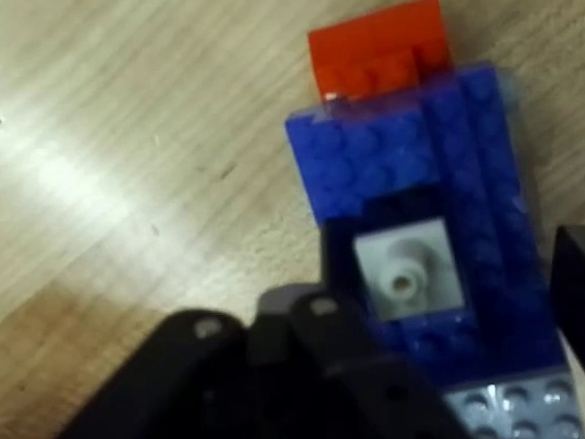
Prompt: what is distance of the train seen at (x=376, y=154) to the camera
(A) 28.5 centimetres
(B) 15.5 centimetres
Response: B

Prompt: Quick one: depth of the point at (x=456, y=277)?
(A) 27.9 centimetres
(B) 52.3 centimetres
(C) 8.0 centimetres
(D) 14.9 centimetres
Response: D

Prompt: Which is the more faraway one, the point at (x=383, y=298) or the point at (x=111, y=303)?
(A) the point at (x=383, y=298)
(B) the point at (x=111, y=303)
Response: B

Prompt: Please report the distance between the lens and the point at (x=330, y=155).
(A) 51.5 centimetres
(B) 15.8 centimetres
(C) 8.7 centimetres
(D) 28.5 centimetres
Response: B

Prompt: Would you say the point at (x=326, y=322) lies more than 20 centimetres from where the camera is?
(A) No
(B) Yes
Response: A

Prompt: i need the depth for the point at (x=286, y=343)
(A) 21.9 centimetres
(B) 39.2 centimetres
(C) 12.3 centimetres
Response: C

